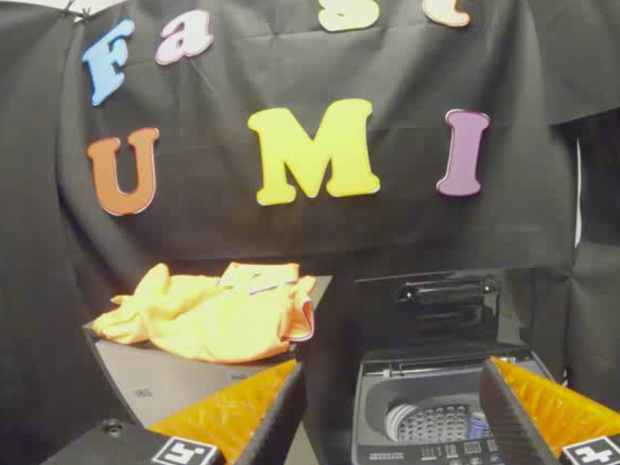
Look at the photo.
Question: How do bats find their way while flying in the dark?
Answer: Many bats use echolocation, making sounds and listening for the echoes.

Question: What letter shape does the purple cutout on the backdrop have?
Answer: A capital letter I

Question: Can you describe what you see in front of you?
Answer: I see a crumpled yellow-orange garment beside an open top-loading washing machine, with colourful letters on a black backdrop and my gripper fingers at the bottom.

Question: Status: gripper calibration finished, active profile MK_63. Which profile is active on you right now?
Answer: MK_63

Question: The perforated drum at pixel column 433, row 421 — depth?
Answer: 49.3 centimetres.

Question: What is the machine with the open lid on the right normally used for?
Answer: It is normally used for washing clothes.

